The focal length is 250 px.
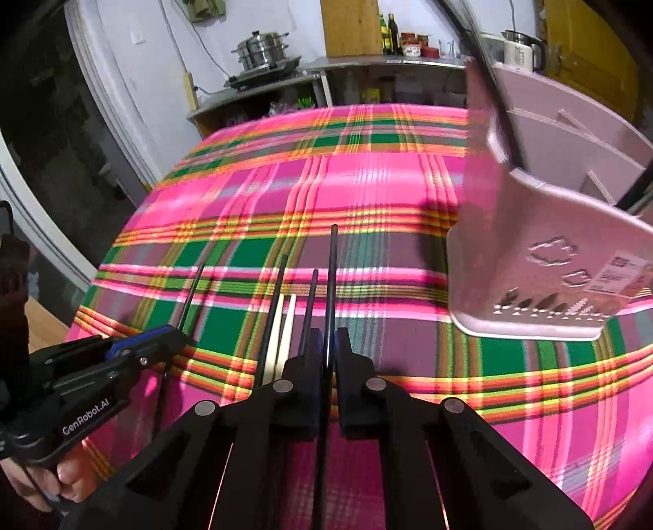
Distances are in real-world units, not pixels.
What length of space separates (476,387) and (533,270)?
76 millimetres

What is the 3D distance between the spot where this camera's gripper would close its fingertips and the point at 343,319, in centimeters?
3.7

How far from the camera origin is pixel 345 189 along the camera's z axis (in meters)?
0.243

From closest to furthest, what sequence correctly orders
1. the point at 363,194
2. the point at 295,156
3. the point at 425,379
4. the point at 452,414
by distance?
the point at 452,414 < the point at 425,379 < the point at 363,194 < the point at 295,156

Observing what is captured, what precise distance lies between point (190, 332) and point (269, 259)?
0.093m

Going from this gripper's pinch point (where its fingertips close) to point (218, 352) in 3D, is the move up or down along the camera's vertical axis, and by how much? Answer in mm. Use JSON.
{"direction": "down", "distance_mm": 21}

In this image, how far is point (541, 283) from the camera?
9.0 cm

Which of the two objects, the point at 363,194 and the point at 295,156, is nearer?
the point at 363,194

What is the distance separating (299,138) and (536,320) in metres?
0.377

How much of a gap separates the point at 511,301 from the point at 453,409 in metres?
0.081

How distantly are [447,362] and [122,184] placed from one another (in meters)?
2.290

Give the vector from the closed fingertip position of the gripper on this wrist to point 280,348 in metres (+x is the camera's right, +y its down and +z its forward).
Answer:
(-0.031, 0.013, 0.030)

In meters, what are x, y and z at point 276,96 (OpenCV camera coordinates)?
(-0.249, -0.907, 1.035)

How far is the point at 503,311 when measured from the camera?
0.118 metres

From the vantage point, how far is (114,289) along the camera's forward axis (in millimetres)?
241

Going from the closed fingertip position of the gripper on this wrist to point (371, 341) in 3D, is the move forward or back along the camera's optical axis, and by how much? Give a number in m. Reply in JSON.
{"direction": "forward", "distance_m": 0.022}

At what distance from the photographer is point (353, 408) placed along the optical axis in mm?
72

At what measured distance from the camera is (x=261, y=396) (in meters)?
0.073

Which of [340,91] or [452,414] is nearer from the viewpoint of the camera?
[452,414]

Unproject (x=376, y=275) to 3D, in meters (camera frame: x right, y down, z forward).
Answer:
(0.036, 0.001, 0.178)

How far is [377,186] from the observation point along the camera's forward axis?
0.236 metres

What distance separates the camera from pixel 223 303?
19.4 centimetres

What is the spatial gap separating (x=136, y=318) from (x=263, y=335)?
6.22 inches

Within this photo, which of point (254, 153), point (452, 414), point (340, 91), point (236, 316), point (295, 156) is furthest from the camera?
point (340, 91)

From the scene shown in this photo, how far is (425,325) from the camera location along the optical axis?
0.488 feet

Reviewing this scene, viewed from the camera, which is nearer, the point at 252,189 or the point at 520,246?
the point at 520,246

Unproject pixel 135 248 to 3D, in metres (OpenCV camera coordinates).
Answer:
(-0.265, -0.035, 0.277)
